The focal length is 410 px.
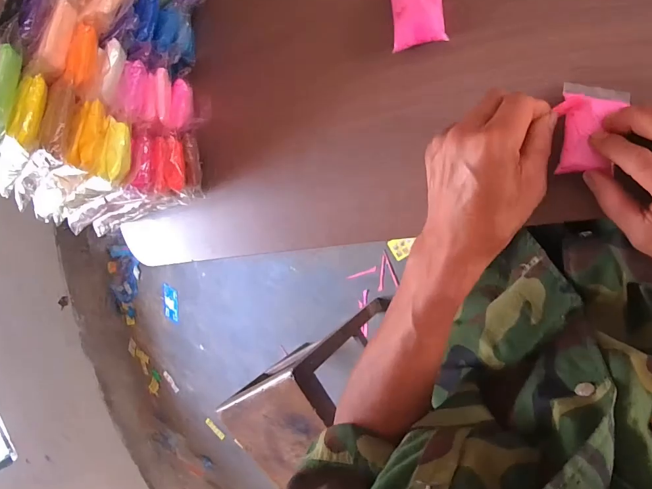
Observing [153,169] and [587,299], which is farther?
[153,169]

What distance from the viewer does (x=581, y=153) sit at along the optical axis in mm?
244

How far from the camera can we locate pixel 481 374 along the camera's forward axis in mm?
352

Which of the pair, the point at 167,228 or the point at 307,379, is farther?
the point at 307,379

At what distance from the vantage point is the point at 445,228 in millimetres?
268

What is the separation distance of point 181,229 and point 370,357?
0.355m

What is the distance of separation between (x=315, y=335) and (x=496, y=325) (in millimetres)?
1002

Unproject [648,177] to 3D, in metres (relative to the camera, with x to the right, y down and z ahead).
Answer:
(0.197, -0.044, 0.190)

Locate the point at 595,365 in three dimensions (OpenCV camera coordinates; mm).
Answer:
(191, 93, 237)

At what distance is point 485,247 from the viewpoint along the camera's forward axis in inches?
10.00

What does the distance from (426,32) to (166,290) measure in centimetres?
172.4

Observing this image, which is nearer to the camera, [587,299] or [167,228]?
[587,299]

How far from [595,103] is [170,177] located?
0.418 m

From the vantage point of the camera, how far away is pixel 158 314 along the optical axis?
6.107 ft

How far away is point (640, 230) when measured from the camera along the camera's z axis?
215 millimetres

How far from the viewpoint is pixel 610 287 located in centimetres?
30.4

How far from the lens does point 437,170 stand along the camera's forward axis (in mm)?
266

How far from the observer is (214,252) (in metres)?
0.524

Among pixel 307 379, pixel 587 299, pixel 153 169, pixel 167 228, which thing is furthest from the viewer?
pixel 307 379

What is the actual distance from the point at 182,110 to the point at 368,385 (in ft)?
1.199

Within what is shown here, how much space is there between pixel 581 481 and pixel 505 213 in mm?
174

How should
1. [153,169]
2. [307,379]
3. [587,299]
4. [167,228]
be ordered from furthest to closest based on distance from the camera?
[307,379]
[167,228]
[153,169]
[587,299]

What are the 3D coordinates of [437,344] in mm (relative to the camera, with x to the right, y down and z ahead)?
(84, 78, 297)
